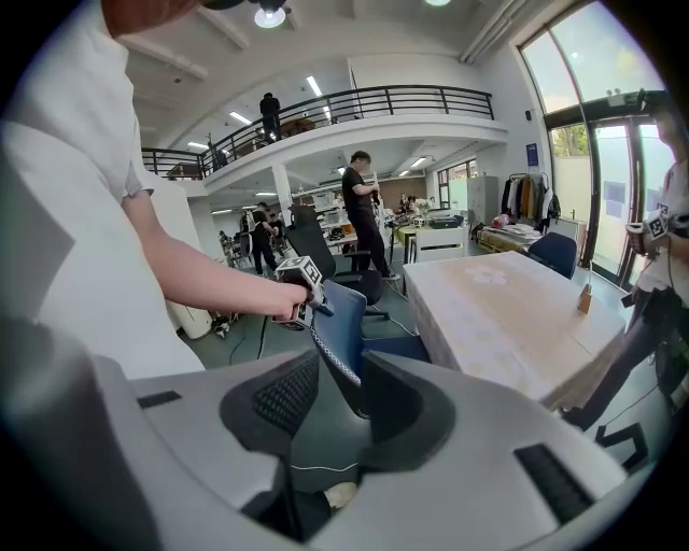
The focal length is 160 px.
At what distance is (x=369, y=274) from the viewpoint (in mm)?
1477

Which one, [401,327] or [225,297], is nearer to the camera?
[225,297]

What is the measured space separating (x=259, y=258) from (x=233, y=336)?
1.94 m

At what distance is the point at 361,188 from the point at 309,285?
1.82 metres

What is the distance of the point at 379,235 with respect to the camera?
2.12 meters

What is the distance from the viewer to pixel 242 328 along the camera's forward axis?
1737 millimetres

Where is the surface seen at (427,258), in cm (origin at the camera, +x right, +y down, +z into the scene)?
(57.4, -9.6, 103.3)

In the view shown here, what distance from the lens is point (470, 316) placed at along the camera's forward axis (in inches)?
14.85

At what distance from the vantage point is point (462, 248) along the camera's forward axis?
3.167 ft

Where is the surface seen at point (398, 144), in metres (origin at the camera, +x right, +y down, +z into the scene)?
(1.423, -3.286, 3.428)

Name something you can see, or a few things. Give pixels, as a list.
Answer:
- chair (338, 328)

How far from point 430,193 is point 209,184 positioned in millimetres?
7296

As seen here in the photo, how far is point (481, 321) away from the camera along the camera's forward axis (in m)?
0.35

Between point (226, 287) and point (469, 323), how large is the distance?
0.56m

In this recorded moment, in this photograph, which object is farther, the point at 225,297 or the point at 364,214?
the point at 364,214

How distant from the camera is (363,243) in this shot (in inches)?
85.04

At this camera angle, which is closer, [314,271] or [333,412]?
[314,271]

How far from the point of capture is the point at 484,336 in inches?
12.13
